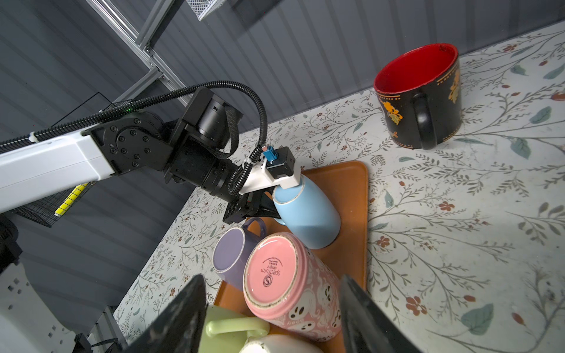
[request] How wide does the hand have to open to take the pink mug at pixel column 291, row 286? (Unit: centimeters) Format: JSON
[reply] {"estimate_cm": 8.1}
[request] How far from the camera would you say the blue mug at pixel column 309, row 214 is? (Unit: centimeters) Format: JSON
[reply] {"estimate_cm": 28.3}
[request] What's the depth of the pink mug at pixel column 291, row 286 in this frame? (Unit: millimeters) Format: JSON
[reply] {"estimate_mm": 192}
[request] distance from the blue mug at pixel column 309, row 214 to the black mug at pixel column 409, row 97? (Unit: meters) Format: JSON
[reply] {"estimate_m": 0.208}
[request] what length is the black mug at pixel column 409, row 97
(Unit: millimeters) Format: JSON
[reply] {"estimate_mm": 148}
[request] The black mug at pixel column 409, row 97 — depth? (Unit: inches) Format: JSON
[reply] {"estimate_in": 10.9}
